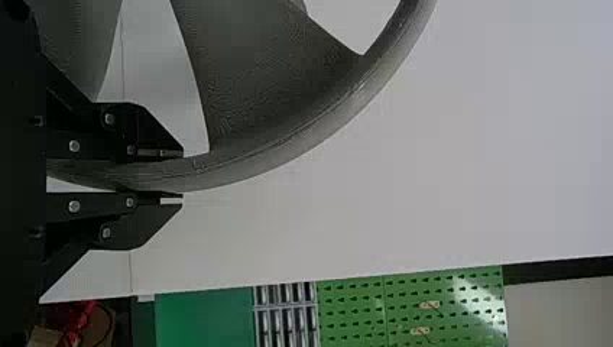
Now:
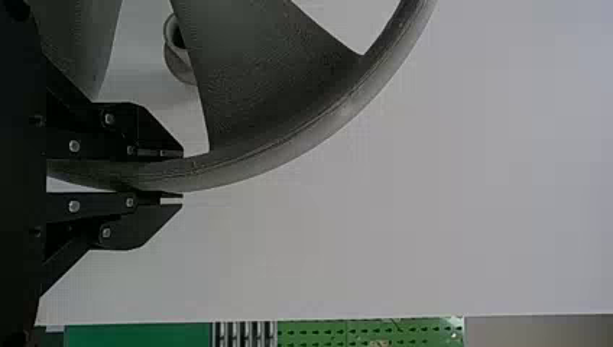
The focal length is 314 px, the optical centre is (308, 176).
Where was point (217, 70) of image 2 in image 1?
moved
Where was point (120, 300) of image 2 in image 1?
[206, 266]
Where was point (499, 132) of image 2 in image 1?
[554, 80]
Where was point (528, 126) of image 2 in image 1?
[583, 72]
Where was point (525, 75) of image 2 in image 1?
[575, 23]
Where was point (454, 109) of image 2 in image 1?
[508, 61]
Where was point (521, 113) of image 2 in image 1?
[574, 60]
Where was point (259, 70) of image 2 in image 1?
moved
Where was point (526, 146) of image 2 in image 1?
[583, 91]
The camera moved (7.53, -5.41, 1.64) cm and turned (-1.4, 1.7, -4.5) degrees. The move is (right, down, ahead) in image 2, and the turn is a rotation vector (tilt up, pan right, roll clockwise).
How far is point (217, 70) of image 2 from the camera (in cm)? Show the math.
In image 1: it moved, so can't triangulate
Depth by eye ≈ 14.9 cm
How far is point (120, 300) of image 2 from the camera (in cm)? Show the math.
In image 1: (206, 266)
Lens distortion: small
With the camera's turn undone = (206, 266) rotated by (1.4, -1.7, 4.5) degrees = (190, 250)
Disparity in x = 190 − 120 = 70 px
Pixels from centre = 190 − 308 = -118 px
Depth = (focal length × move right − pixels from centre × move ahead) ÷ disparity = (314 × 7.53 − (-118) × 1.64) ÷ 70 = (2364.42 − (-193.52)) ÷ 70 = 2557.94 ÷ 70 = 36.5 cm
